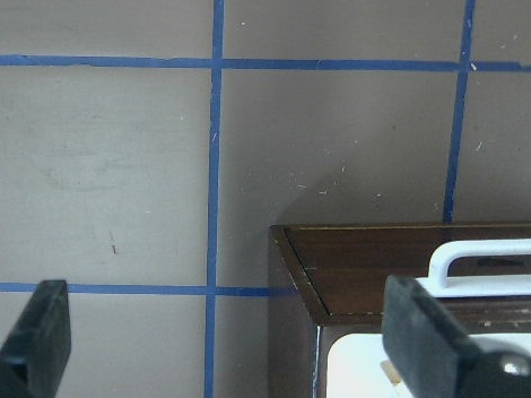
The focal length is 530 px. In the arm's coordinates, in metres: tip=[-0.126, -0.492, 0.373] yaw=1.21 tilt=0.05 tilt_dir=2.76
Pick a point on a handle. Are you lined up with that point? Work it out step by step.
Handle: at (524, 247)
Spot straight below the gripper: (208, 136)
Gap right in the picture ≈ 0.233 m
Gap up in the picture ≈ -0.069 m
Picture right, in the arm's axes = (cos(yaw), sin(yaw)) = (cos(1.21), sin(1.21)) = (0.353, 0.936)
Picture up, in the arm's axes = (-sin(yaw), cos(yaw)) = (-0.936, 0.353)
Move = gap right × picture right + gap up × picture up = 0.233 × (0.353, 0.936) + (-0.069) × (-0.936, 0.353) = (0.147, 0.194) m
Target = tip + move = (-0.126, -0.492) + (0.147, 0.194) = (0.021, -0.298) m
Length of the move = √(0.147² + 0.194²) = 0.243 m
Lined up (within 0.02 m)? 0.243 ≥ 0.02, so no
